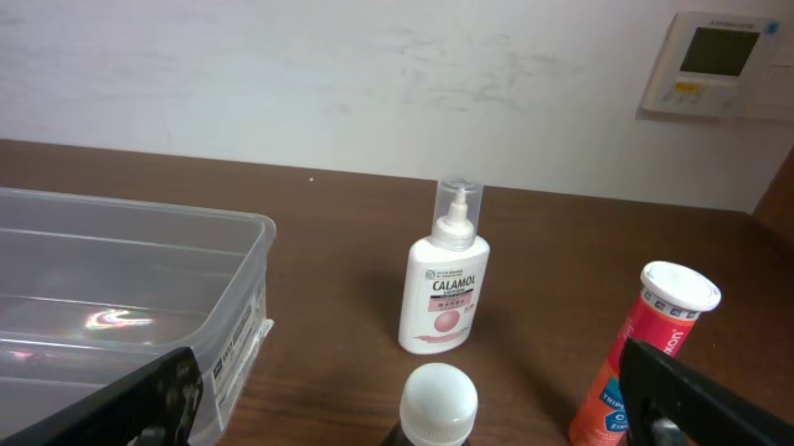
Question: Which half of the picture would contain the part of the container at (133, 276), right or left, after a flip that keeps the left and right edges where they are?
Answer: Left.

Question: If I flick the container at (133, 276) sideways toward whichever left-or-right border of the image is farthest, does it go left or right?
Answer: Right.

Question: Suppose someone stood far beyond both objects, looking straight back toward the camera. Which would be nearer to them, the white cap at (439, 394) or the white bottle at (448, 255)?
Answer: The white bottle.

